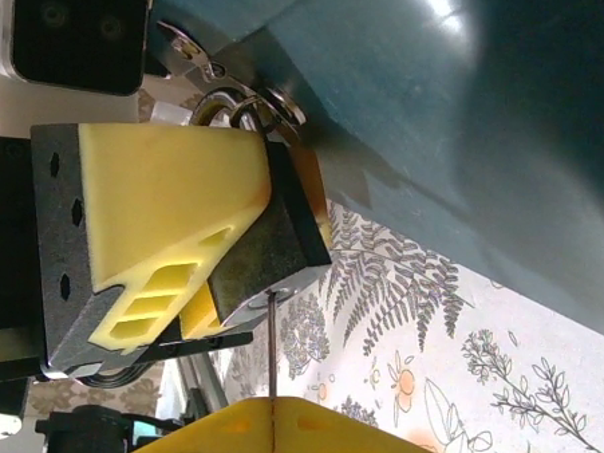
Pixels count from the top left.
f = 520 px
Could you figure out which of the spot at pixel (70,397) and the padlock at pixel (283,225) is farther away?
The spot at pixel (70,397).

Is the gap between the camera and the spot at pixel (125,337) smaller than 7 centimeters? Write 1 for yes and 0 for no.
0

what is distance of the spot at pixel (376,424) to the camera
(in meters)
0.241 meters.

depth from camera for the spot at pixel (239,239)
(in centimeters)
10.7 centimeters.

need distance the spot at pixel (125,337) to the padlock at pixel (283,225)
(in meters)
0.051 meters.

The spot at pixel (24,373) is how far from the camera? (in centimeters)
13.8 centimeters.

